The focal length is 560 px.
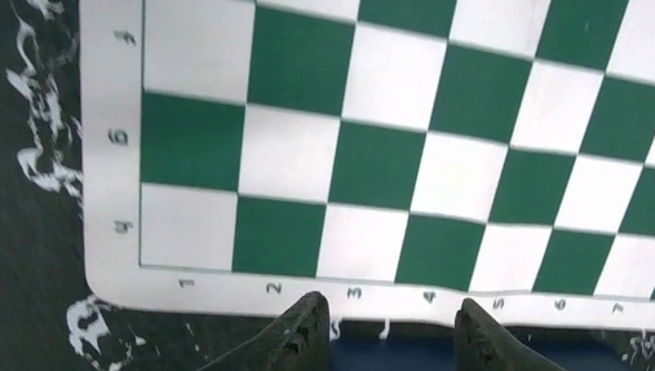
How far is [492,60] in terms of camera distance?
22.6cm

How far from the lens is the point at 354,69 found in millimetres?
222

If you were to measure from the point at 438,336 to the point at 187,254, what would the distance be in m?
0.13

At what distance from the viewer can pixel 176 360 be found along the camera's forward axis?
0.26 meters

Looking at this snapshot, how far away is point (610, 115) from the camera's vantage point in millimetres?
240

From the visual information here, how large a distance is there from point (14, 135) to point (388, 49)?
0.462 ft

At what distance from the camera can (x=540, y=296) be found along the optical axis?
273 mm

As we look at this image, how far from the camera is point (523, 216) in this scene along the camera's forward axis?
25.4 cm

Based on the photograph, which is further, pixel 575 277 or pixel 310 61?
pixel 575 277

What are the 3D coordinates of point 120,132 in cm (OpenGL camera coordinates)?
(-7.6, 1.9, -22.2)

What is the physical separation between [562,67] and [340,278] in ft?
0.44

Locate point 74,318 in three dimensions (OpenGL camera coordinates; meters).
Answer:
(-0.108, -0.058, -0.249)

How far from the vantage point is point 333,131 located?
230 millimetres

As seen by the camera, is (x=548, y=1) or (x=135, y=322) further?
(x=135, y=322)

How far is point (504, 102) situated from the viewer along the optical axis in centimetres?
23.3

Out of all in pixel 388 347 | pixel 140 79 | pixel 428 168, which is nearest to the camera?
pixel 140 79

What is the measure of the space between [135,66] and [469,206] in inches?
5.76

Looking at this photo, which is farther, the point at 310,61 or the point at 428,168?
the point at 428,168

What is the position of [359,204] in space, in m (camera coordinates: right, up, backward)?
(0.015, -0.009, -0.243)

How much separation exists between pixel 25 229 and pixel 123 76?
74mm

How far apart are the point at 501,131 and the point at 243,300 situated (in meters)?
0.14

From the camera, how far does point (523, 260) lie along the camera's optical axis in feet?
0.86

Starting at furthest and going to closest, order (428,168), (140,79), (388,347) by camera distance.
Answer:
(388,347) → (428,168) → (140,79)
